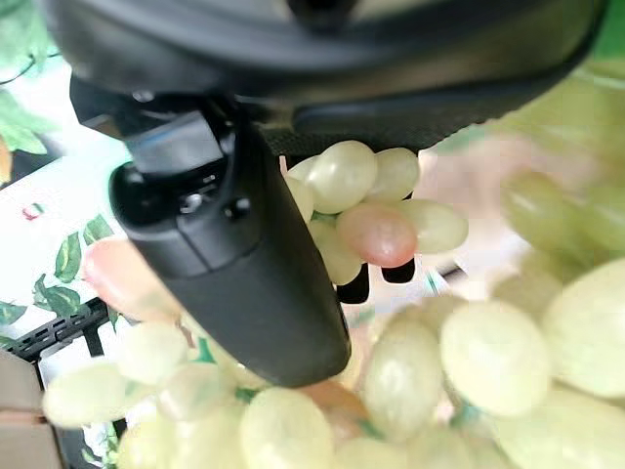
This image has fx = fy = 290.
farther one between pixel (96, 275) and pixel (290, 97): pixel (96, 275)
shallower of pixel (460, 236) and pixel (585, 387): pixel (585, 387)
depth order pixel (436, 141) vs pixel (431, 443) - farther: pixel (436, 141)
